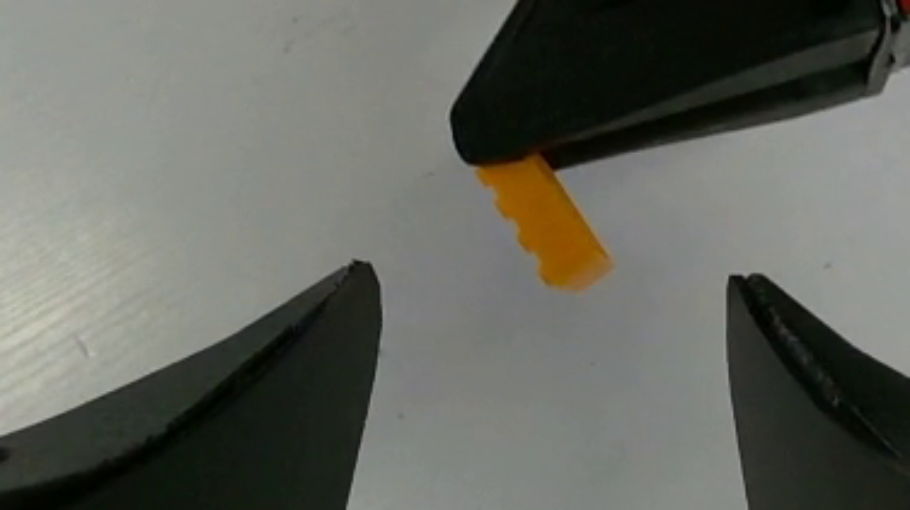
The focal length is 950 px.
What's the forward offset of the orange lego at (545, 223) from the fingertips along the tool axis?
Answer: roughly 30 millimeters
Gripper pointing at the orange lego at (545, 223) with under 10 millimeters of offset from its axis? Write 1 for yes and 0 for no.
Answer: 0
